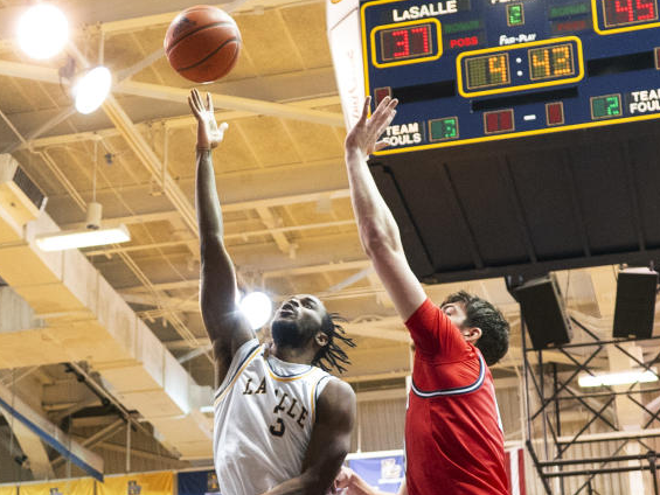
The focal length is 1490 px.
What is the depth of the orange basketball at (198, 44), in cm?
537.1
